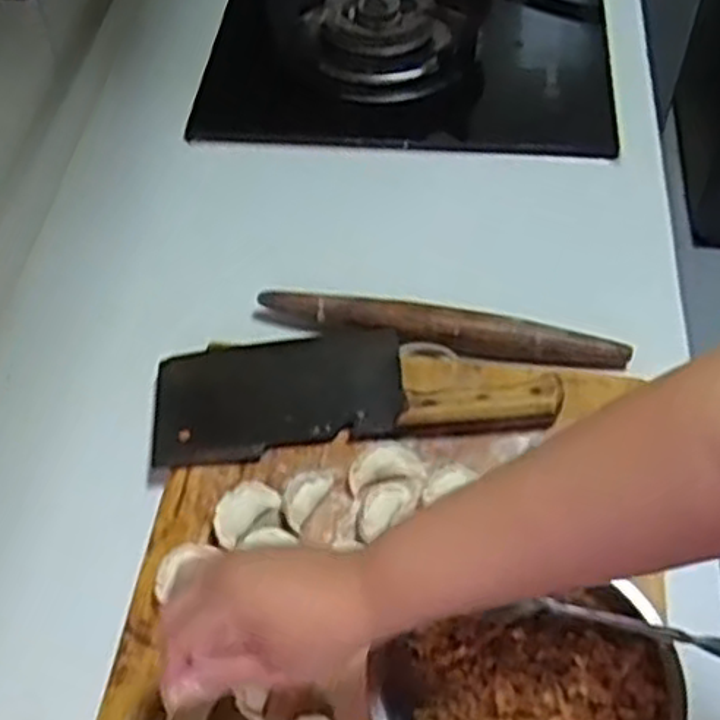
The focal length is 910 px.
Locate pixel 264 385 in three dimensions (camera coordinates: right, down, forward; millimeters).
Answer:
(-76, 21, 718)

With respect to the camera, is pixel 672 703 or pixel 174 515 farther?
pixel 174 515

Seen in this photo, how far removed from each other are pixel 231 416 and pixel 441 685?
27.5 centimetres

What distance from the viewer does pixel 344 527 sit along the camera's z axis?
638mm

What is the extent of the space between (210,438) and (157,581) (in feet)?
0.452

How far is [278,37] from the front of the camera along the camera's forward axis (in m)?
0.971

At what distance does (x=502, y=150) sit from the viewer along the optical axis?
36.61 inches

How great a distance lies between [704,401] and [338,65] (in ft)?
2.373

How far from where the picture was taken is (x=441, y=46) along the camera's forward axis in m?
1.035

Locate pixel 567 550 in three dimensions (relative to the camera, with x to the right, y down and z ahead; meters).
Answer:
(0.092, 0.085, 0.402)

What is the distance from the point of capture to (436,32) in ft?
3.356

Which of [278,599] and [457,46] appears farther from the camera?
[457,46]

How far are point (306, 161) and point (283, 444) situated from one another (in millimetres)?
405

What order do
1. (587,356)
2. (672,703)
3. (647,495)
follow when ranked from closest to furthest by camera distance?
(647,495)
(672,703)
(587,356)

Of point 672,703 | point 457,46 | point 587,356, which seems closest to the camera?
point 672,703

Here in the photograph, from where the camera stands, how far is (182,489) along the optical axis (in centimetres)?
66.5

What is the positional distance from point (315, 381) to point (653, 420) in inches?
14.47

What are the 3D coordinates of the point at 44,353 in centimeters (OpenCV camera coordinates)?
(-35.7, -0.7, 102.0)

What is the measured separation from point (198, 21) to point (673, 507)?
1007mm

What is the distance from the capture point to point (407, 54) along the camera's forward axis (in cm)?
99.5

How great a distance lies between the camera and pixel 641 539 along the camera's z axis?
1.296 feet

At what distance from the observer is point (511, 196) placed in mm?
987

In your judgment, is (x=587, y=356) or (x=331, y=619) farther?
(x=587, y=356)
